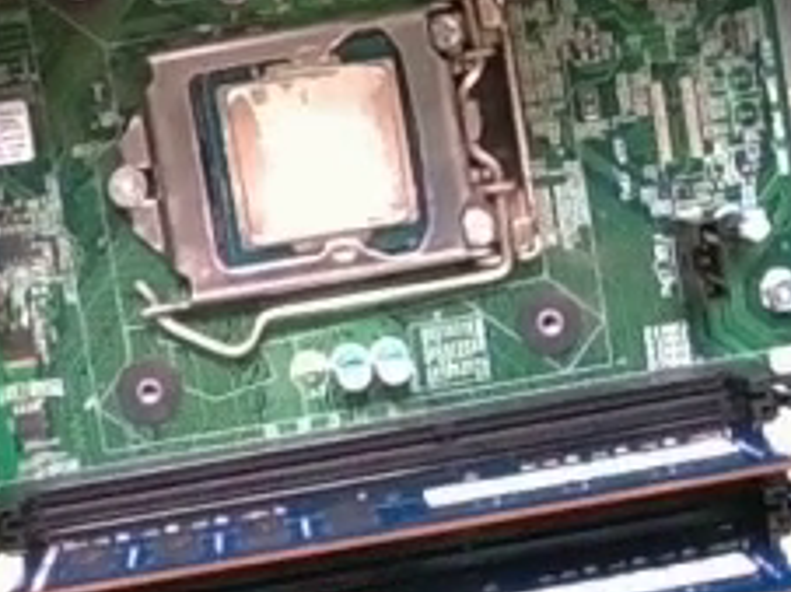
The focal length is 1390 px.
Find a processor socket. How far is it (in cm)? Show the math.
Pixel: (341, 155)
Edge pixels: (129, 216), (523, 135)
Span in the image = sqrt((523 - 129)^2 + (216 - 135)^2) = 402 px
Physical span ≈ 7.4 cm
Distance from the camera = focal length * physical span / span in the image = 1390 * 7.4 / 402 = 25.6 cm
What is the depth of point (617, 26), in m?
0.254
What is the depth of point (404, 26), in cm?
25.1
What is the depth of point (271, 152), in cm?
25.1
